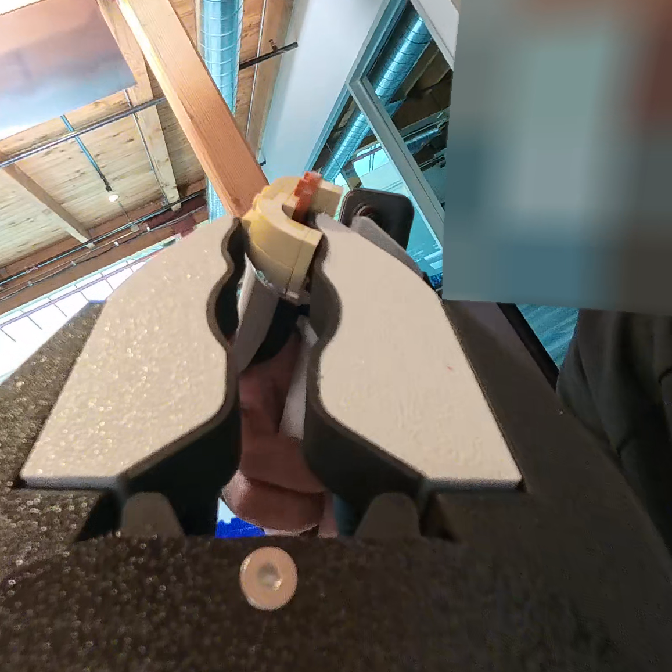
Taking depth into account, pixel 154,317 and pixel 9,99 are 225.3 cm apart.
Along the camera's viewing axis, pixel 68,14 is 169.7 cm out.
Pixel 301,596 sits 5.3 cm from the camera.
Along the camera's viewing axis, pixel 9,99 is 163.5 cm out.
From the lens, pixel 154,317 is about 8.5 cm away.
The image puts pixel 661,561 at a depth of 6.6 cm.
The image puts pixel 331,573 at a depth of 5.5 cm.
